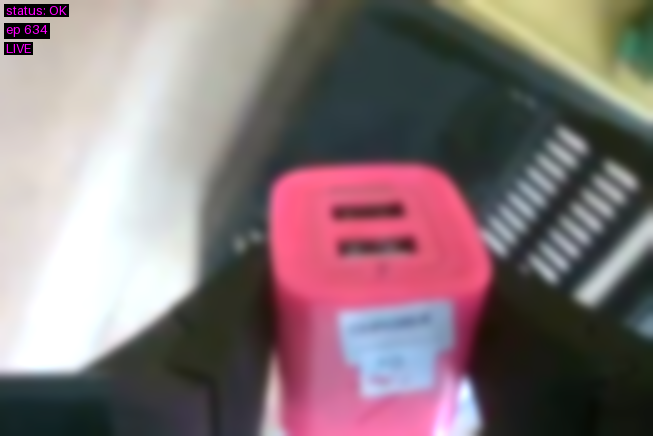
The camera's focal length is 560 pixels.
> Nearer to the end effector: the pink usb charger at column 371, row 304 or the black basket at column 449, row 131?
pink usb charger
